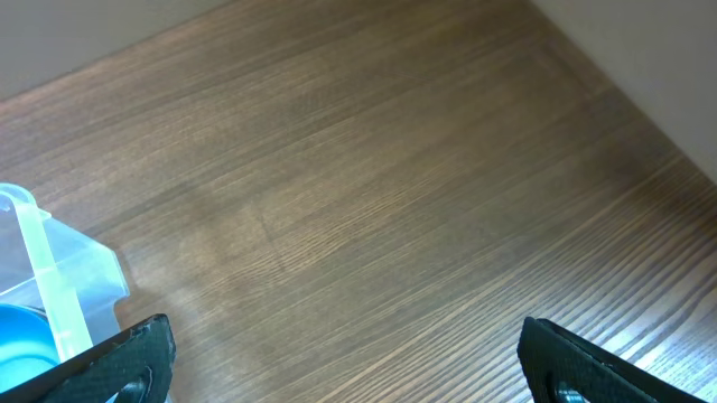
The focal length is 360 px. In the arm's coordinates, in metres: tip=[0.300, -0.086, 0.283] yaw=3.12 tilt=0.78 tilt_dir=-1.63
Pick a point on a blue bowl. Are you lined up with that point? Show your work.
Blue bowl: at (28, 352)
Going straight down, the gripper lands at: (345, 332)
Gap right in the picture: about -0.284 m
Gap up in the picture: about -0.021 m
Picture right, in the arm's axes = (cos(yaw), sin(yaw)) = (cos(3.12), sin(3.12)) = (-1.000, 0.022)
Picture up, in the arm's axes = (-sin(yaw), cos(yaw)) = (-0.022, -1.000)
Move = gap right * picture right + gap up * picture up = -0.284 * (-1.000, 0.022) + (-0.021) * (-0.022, -1.000) = (0.284, 0.015) m
Goal = tip + move = (0.300, -0.086) + (0.284, 0.015) = (0.584, -0.071) m
Distance to move = sqrt(0.284^2 + 0.015^2) = 0.284 m
Lined up (within 0.02 m)? 0.284 >= 0.02, so no
